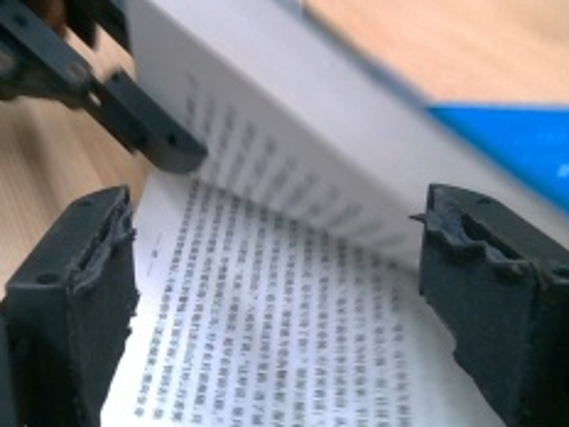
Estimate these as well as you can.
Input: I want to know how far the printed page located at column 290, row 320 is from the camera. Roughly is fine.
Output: About 21 centimetres.
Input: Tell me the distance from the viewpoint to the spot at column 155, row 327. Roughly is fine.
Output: About 21 centimetres.
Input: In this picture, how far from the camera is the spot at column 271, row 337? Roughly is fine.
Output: About 21 centimetres.
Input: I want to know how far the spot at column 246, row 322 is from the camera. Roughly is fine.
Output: About 21 centimetres.
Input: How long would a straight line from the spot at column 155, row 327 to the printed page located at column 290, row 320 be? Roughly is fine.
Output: About 5 centimetres.
